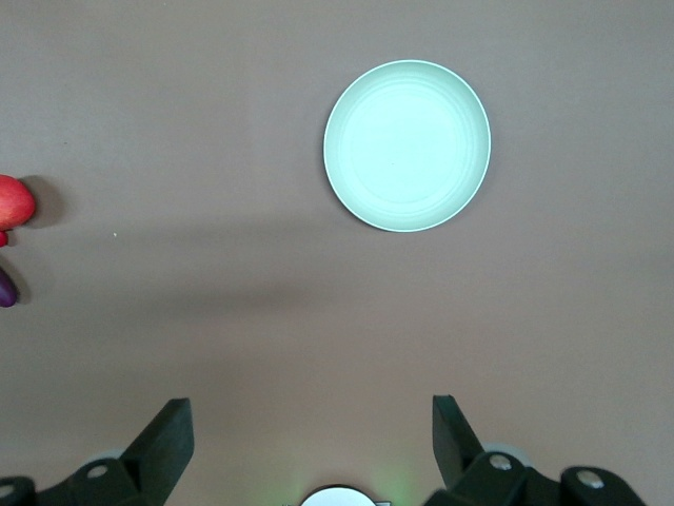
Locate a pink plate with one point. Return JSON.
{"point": null}
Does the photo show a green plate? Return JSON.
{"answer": true}
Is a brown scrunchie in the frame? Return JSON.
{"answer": false}
